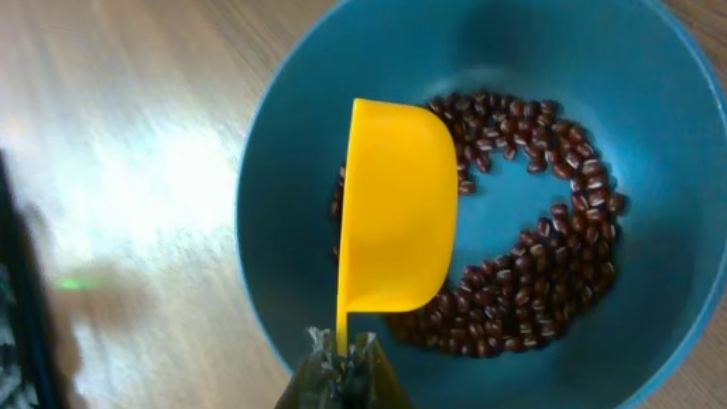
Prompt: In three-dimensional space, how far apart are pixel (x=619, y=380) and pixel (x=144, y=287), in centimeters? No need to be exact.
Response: approx 34 centimeters

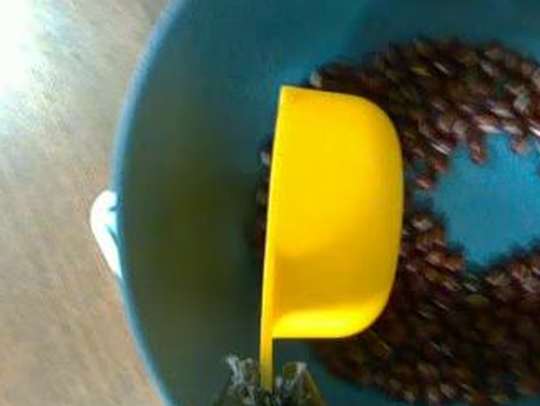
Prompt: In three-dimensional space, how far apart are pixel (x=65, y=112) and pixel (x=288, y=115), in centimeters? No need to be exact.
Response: approx 17 centimeters

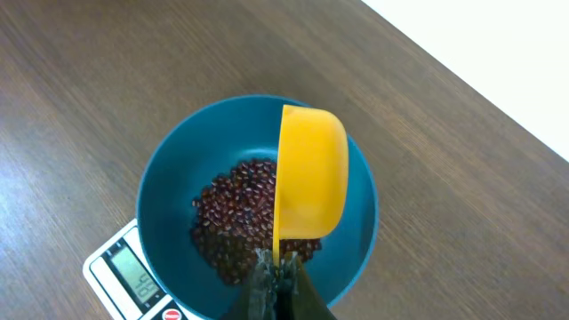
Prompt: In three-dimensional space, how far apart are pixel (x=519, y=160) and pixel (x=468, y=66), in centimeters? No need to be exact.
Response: approx 14 centimeters

